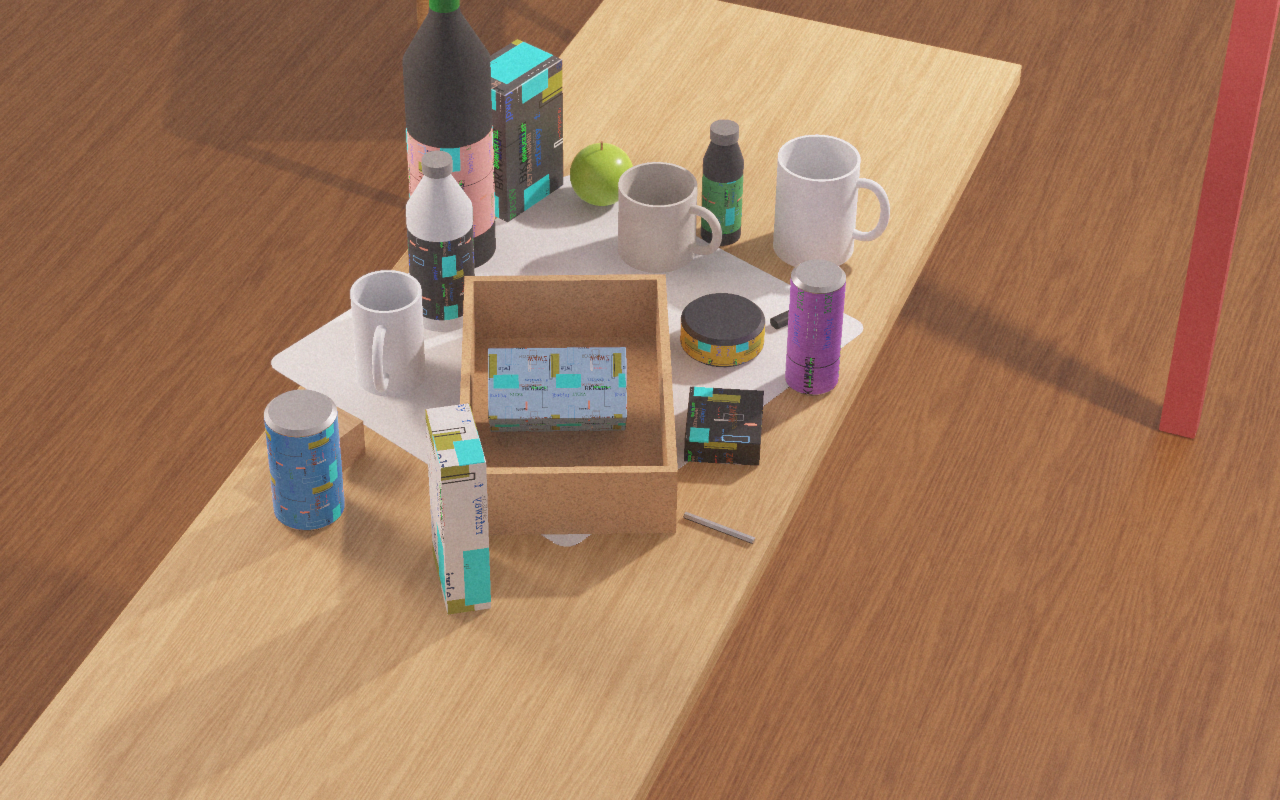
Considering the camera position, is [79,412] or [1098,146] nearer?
[79,412]

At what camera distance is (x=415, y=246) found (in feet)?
8.543

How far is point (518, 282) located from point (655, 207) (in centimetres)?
17.9

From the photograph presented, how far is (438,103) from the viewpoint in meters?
2.607

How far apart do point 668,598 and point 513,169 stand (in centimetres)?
60.9

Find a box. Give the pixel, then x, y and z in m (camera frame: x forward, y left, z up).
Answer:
[724,426], at (2.507, -0.081, -0.025)

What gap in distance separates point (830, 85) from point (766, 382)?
554 mm

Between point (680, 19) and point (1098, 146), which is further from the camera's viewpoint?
point (1098, 146)

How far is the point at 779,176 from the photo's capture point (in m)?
2.711

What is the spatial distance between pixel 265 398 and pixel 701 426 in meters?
1.625

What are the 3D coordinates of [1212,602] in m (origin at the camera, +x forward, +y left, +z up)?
(3.681, -0.803, -0.284)

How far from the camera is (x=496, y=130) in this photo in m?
2.742

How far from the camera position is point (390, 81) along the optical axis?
15.407 ft

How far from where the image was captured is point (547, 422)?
2.490 m

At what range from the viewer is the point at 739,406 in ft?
8.302

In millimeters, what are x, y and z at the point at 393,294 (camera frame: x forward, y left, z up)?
(2582, 243, 104)

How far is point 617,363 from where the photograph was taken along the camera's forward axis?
248.0cm

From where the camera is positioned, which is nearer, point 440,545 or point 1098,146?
point 440,545
